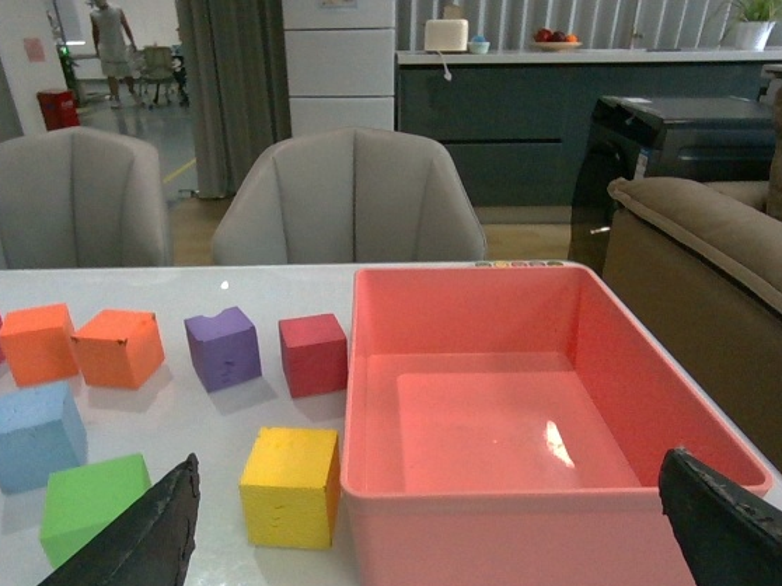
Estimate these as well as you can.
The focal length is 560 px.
Input: lateral offset of the pink bin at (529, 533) from the gripper fingers?
Output: 9 cm to the right
Input: What is the remaining forward travel for the fingers to reach the pink bin?
Output: 15 cm
Input: In the wrist camera, up or down from the end effector centerline, how far is the pink bin?
Output: 19 cm down
